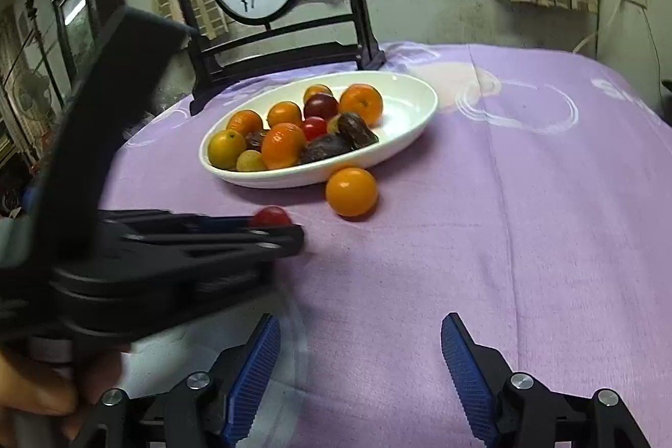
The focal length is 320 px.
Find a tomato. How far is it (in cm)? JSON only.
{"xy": [270, 216], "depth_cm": 19.5}
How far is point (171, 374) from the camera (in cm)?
15.8
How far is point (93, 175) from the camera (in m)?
0.063
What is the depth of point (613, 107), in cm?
28.2
